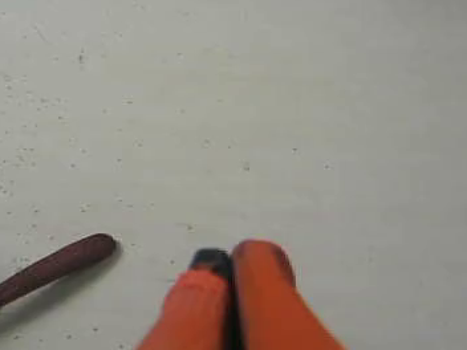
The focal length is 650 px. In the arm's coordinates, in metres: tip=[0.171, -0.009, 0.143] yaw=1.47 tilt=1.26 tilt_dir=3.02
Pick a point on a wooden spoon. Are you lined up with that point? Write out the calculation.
Wooden spoon: pixel (3, 293)
Spot straight below the gripper: below the image
Error right in the image ~ -0.092 m
Error up in the image ~ 0.123 m
Image right, in the arm's axes = (cos(yaw), sin(yaw)) = (cos(1.47), sin(1.47)) = (0.101, 0.995)
Image up, in the arm's axes = (-sin(yaw), cos(yaw)) = (-0.995, 0.101)
Move = error right * image right + error up * image up = -0.092 * (0.101, 0.995) + 0.123 * (-0.995, 0.101) = (-0.132, -0.079) m
Target = tip + move = (0.171, -0.009) + (-0.132, -0.079) = (0.039, -0.088) m
Length of the move = sqrt((-0.132)**2 + (-0.079)**2) = 0.154 m
Lined up (within 0.02 m)? 0.154 >= 0.02, so no
